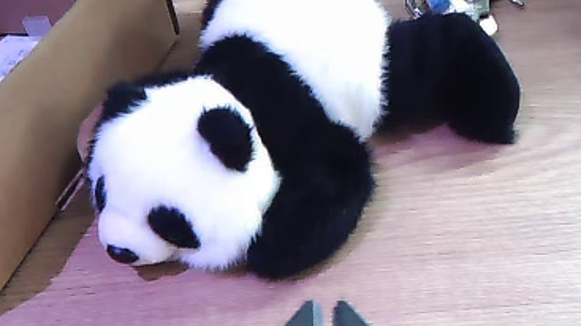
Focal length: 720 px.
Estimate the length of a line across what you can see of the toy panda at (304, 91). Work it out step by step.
Physical size ≈ 15.9 cm
Edges: (99, 221), (425, 15)
Size in the image = sqrt((425 - 99)^2 + (221 - 15)^2) = 386 px
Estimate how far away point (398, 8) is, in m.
0.409
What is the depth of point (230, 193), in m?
0.247
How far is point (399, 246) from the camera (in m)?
0.268
